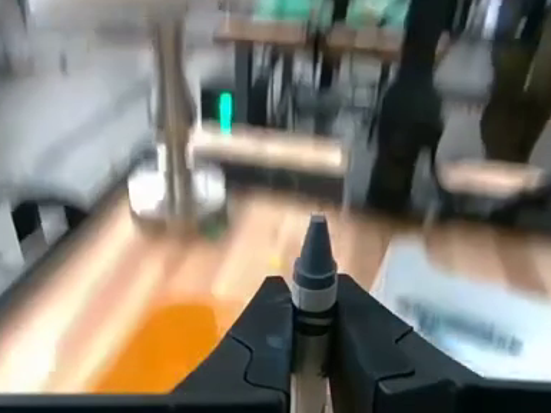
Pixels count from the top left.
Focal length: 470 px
Q1. What distance separates the grey crayon near 314,282 from the camera (cm)?
A1. about 9 cm

Q2. Between the spot at pixel 62,177 and the spot at pixel 387,177, which is further from where the shot was taken?
A2. the spot at pixel 62,177

Q3. Say which is nearer to the lens: the spot at pixel 43,106 or the spot at pixel 394,113.
A3. the spot at pixel 394,113

Q4. From where this photo was taken, how far away is the spot at pixel 118,60 (cm)?
A4. about 421 cm

Q5. How far from the camera would you say the spot at pixel 115,102 is (cm)?
A5. about 338 cm

Q6. Estimate the real-world distance between the spot at pixel 387,177 and the grey crayon near 314,282. Use cm.
A6. about 56 cm

